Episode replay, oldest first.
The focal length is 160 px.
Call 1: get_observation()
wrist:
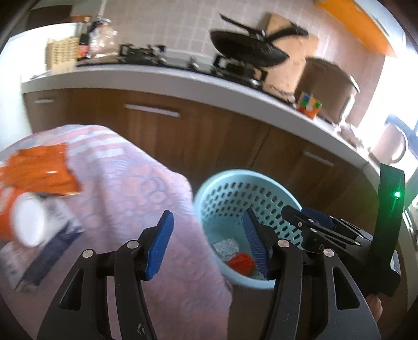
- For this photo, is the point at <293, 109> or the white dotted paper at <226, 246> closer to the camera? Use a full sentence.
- From the camera's viewpoint, the closer of the point at <293, 109> and the white dotted paper at <226, 246> is the point at <293, 109>.
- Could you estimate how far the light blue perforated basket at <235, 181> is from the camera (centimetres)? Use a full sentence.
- The image puts the light blue perforated basket at <235, 181> at a depth of 38.3 centimetres.
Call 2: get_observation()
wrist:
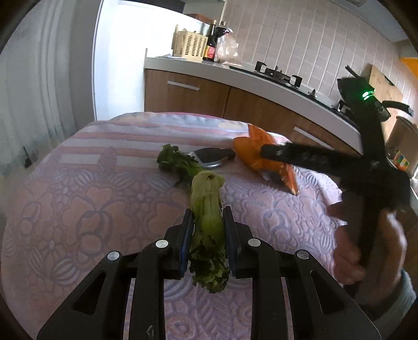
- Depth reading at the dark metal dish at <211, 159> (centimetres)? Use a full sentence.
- The camera sees the dark metal dish at <211, 159> at a depth of 21.2 centimetres.
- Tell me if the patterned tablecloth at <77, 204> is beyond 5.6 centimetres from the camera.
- yep
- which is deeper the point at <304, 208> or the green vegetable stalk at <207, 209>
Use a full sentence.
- Of the point at <304, 208> and the green vegetable stalk at <207, 209>, the one farther from the camera is the point at <304, 208>.
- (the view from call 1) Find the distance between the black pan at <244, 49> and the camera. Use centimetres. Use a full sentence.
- Looking through the camera, the black pan at <244, 49> is about 38.2 centimetres away.
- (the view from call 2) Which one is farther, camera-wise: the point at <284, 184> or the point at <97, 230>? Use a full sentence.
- Depth comparison of the point at <284, 184> and the point at <97, 230>: the farther is the point at <284, 184>.
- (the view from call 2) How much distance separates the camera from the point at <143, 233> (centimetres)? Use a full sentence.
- The distance from the camera to the point at <143, 233> comes out to 13.1 centimetres.
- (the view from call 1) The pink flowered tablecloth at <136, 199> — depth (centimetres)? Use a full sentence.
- Along the camera's viewing axis, the pink flowered tablecloth at <136, 199> is 19.9 centimetres out.
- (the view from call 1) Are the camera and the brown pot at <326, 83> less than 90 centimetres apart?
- yep
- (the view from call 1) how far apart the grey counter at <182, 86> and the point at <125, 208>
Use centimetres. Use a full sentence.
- The actual distance between the grey counter at <182, 86> and the point at <125, 208> is close to 27.1 centimetres.
